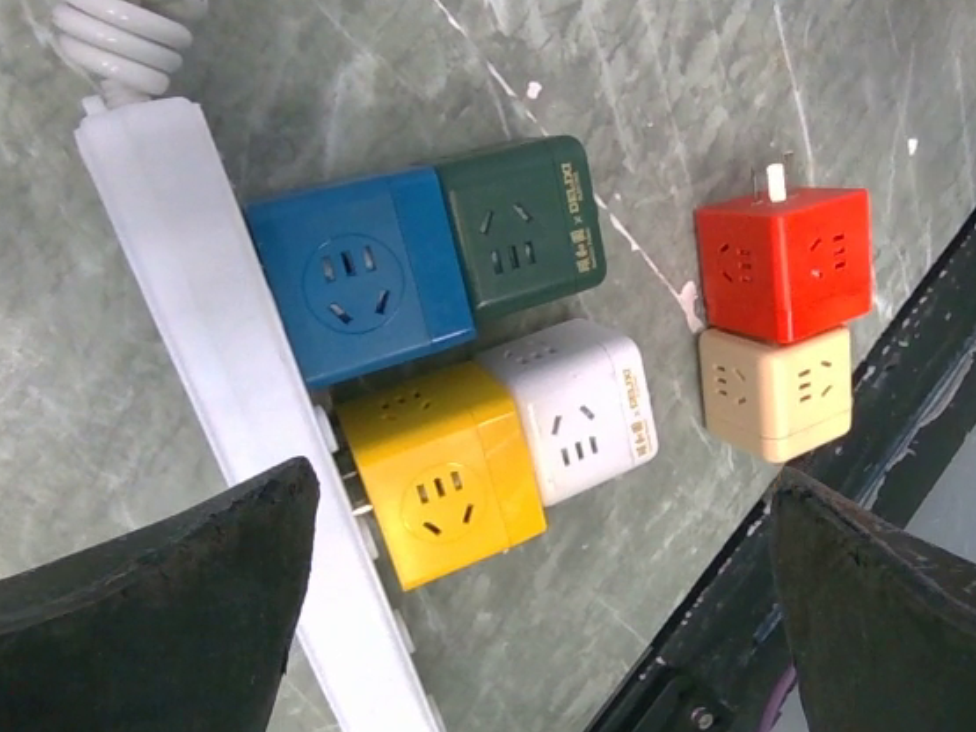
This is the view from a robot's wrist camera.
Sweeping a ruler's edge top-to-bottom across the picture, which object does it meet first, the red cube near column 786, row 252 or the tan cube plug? the red cube
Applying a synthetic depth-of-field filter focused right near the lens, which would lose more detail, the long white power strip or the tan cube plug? the tan cube plug
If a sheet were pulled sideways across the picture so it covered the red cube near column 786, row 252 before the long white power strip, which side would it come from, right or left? right
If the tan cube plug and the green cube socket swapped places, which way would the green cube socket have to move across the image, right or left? right
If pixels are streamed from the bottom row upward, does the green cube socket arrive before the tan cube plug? no
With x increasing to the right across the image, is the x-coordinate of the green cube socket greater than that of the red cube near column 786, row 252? no
